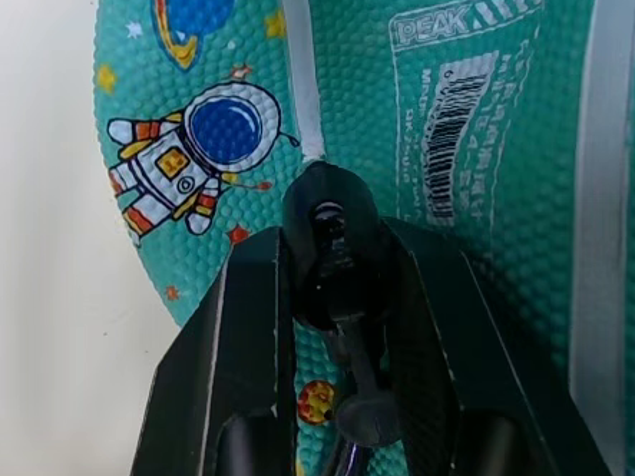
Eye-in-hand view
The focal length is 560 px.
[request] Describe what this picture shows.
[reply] A black gripper is held over a teal textured item with pale strips, printed with a cartoon astronaut, stars and a barcode.
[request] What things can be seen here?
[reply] Black gripper, teal textured material, astronaut print, barcode
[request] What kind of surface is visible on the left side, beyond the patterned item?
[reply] It is a plain, off-white surface.
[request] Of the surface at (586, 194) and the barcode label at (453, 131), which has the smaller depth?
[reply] The surface at (586, 194).
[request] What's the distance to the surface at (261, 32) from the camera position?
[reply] 4.1 inches.
